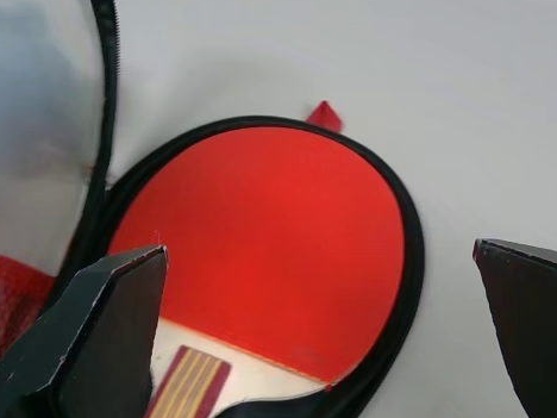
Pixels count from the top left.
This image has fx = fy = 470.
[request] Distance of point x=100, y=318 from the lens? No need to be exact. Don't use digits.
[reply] Seven centimetres.
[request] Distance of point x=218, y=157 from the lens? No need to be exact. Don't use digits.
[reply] Twenty-six centimetres.
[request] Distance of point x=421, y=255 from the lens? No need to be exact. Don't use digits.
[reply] Twenty-four centimetres.
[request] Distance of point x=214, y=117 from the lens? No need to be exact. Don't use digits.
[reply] Thirty centimetres.
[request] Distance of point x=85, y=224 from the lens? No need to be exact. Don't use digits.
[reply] Twenty-five centimetres.
